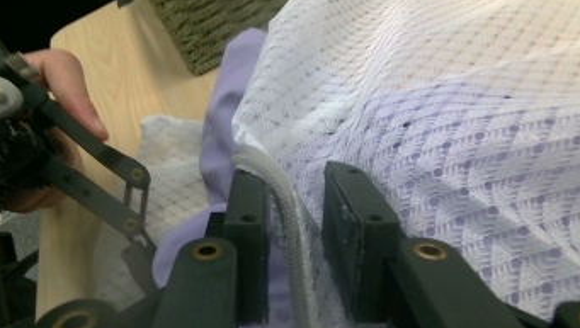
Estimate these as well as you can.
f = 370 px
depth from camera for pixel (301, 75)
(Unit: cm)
16.2 centimetres.

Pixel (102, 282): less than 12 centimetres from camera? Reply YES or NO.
NO.

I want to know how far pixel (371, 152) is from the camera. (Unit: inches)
5.4 inches.

